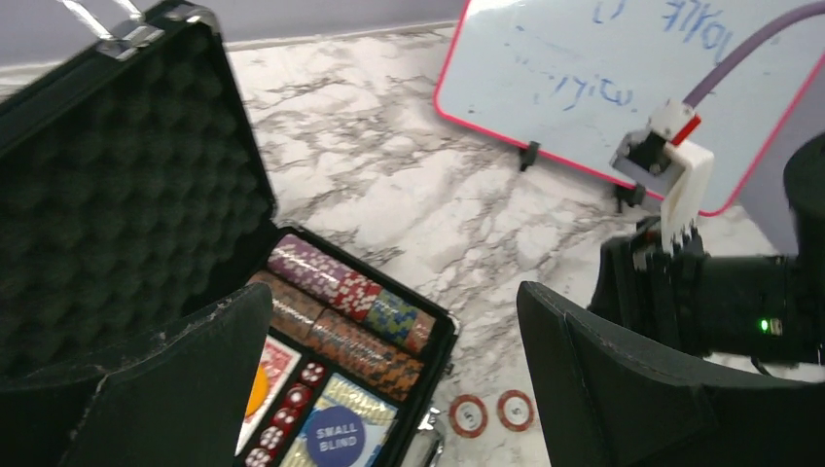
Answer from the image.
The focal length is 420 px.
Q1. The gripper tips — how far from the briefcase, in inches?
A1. 8.4

